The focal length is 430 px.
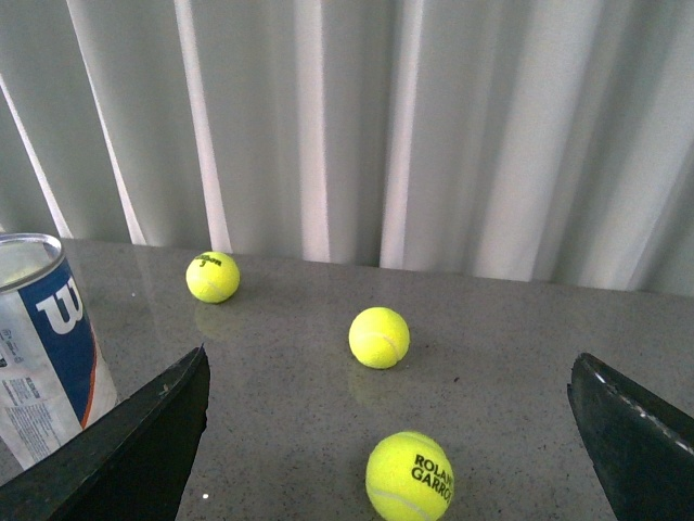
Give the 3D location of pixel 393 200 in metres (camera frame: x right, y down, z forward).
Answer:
(0.066, -0.094, 0.625)

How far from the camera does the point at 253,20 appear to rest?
21.55 inches

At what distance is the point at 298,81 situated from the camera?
571mm

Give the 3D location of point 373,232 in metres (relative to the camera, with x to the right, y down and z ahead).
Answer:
(0.041, -0.052, 0.684)

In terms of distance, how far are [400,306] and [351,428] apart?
21.3 centimetres

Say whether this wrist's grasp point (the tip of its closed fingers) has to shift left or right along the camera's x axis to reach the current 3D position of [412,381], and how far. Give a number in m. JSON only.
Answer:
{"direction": "right", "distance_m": 0.063}

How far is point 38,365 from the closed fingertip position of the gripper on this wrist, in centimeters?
23.0

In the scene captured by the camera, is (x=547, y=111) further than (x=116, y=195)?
No

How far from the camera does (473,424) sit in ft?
1.378

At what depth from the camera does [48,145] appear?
650mm

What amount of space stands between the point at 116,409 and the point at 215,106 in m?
0.572

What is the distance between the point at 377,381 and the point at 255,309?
0.658 ft

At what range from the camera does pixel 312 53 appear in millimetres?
530

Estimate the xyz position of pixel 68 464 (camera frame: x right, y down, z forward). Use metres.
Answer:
(-0.042, 0.030, 0.064)

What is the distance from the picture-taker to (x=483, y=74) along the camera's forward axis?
54.0 cm

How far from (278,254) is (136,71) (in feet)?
1.105

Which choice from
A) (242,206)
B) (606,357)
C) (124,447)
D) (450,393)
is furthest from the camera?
(242,206)

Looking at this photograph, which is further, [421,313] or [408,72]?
[421,313]

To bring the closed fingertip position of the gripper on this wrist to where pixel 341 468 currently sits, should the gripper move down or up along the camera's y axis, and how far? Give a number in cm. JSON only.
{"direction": "down", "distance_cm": 15.6}

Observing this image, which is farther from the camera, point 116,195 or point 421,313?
point 116,195

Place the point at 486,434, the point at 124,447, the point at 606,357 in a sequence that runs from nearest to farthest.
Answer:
the point at 124,447, the point at 486,434, the point at 606,357

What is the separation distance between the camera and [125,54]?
57.0 cm

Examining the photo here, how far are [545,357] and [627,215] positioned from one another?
9.78 inches

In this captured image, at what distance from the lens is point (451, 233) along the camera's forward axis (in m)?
0.668

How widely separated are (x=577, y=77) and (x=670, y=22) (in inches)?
4.17

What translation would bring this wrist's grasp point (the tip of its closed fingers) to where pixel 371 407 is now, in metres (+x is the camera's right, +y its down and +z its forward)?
(0.016, 0.121, 0.336)

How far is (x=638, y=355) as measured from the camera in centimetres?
51.4
